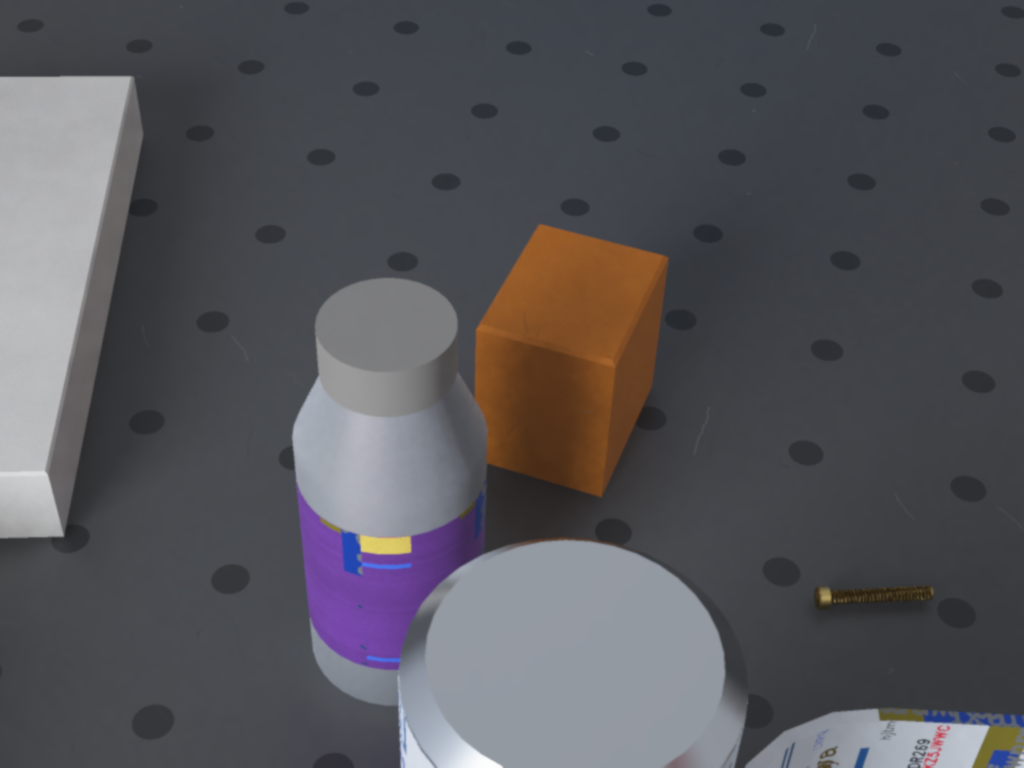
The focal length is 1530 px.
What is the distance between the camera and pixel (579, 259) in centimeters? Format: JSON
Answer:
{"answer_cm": 42.8}
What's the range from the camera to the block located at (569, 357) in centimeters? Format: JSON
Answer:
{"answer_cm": 40.2}
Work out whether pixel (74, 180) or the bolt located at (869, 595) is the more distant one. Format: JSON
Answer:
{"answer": "pixel (74, 180)"}
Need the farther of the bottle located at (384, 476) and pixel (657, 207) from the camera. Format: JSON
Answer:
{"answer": "pixel (657, 207)"}
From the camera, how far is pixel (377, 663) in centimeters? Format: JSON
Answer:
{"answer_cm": 37.0}
